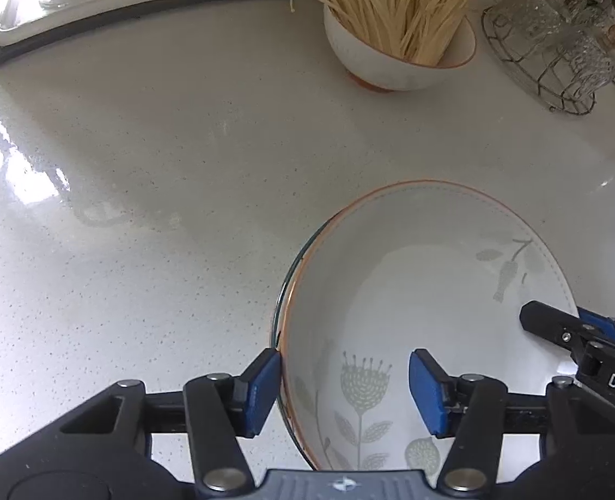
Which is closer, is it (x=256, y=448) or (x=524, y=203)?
(x=256, y=448)

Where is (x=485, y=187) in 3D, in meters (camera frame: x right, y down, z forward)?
(0.140, -0.051, 0.297)

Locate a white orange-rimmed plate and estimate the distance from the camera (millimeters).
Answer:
(424,270), 215 millimeters

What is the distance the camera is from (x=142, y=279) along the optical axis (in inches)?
8.83

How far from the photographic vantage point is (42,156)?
0.769 feet

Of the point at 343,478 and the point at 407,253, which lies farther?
the point at 407,253

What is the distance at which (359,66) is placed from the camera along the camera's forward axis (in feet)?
0.85

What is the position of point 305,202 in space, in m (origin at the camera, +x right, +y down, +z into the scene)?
(-0.001, -0.031, 0.261)

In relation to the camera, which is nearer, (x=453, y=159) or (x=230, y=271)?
(x=230, y=271)

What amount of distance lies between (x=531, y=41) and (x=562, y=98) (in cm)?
8.0

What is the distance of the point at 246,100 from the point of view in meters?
0.28

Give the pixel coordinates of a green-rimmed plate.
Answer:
(279, 297)

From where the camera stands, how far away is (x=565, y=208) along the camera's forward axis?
1.026 ft

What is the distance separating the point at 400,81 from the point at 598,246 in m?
0.24

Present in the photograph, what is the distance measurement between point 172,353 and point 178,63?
210mm

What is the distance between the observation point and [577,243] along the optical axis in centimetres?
30.3

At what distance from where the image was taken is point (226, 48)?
29.0cm

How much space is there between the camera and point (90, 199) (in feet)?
0.76
